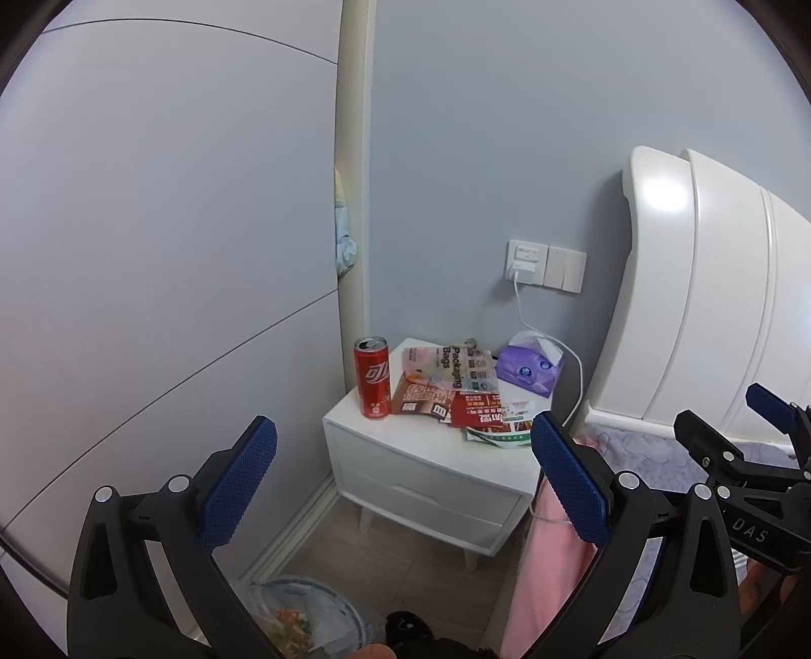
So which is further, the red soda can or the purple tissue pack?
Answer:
purple tissue pack
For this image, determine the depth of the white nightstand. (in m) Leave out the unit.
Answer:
0.479
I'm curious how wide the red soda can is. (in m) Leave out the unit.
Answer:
0.054
